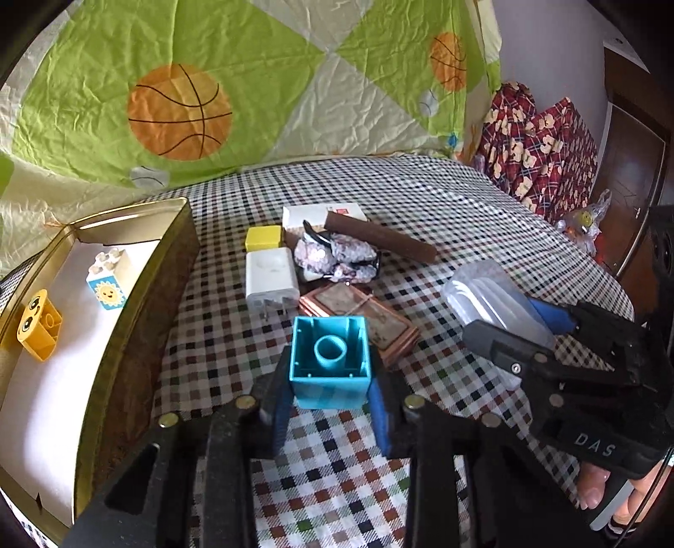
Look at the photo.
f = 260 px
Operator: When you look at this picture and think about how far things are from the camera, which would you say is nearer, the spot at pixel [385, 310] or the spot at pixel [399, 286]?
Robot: The spot at pixel [385, 310]
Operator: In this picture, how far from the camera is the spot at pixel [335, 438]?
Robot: About 12.0 cm
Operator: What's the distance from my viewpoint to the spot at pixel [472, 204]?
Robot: About 35.1 cm
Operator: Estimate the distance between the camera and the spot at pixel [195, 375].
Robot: About 13.9 cm
